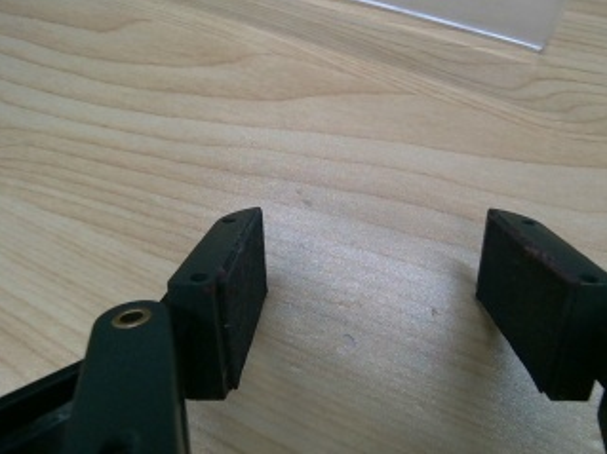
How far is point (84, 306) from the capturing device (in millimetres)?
111

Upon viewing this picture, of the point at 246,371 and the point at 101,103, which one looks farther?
the point at 101,103

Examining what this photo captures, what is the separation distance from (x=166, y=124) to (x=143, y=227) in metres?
0.038

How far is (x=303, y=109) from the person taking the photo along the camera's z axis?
139 millimetres

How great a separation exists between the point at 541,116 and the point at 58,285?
6.03 inches

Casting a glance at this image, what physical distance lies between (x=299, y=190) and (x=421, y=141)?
4.2cm

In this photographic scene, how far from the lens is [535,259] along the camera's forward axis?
7.1cm

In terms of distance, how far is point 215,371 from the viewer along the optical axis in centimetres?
7.0

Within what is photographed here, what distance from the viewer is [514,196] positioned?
4.59 inches

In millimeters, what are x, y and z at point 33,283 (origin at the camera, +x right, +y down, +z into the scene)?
(-71, 15, 115)

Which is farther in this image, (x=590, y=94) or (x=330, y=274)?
(x=590, y=94)

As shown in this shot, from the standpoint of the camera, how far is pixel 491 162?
0.403 feet

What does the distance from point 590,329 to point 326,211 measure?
72 millimetres

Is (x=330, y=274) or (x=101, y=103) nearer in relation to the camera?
(x=330, y=274)

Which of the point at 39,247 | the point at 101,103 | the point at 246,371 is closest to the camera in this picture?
the point at 246,371

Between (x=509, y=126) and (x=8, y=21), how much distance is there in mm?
195

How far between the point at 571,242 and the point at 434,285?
42 mm

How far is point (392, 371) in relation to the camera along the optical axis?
0.315ft

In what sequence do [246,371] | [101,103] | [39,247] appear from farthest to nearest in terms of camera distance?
[101,103] → [39,247] → [246,371]

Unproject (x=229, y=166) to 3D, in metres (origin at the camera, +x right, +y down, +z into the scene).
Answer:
(-0.022, -0.019, 0.129)

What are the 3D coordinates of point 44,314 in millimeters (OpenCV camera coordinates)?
(-65, 22, 111)

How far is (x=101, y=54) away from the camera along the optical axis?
0.160 metres

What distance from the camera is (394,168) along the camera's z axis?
0.124 metres
